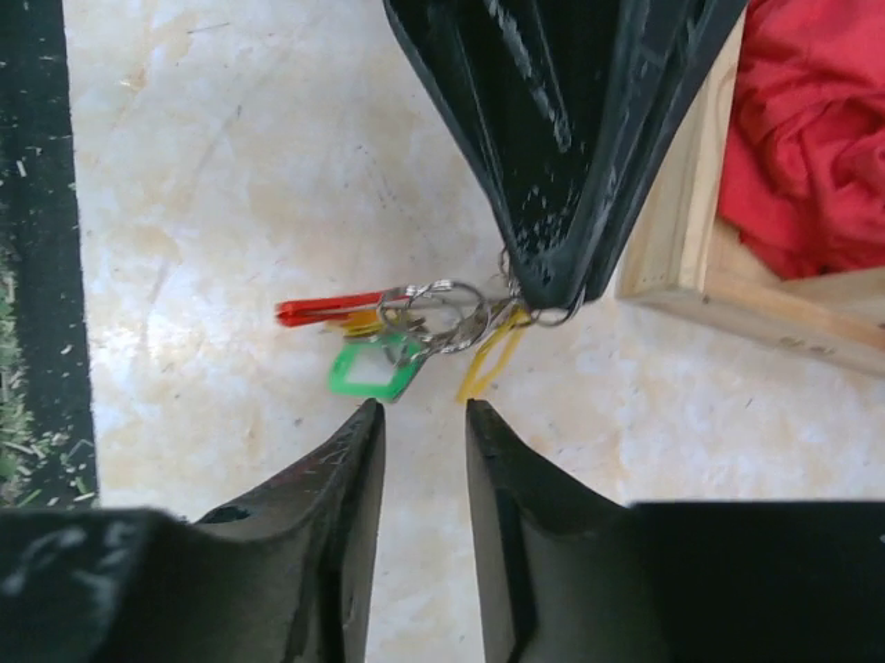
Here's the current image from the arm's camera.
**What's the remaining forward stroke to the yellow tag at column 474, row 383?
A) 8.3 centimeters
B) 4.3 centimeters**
A

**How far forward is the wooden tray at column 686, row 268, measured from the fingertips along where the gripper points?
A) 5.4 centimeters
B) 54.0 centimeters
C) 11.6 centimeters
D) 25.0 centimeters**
C

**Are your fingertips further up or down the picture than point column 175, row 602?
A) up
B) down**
A

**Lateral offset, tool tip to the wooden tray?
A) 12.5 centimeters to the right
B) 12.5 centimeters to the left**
A

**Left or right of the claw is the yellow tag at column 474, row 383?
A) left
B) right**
B

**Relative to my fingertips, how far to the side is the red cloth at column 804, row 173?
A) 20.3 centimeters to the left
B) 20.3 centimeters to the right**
B

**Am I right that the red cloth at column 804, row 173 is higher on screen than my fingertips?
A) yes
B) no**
A

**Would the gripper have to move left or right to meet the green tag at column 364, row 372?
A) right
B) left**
B

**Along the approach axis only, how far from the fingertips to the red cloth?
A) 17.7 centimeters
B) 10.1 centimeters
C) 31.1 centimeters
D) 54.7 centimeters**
A

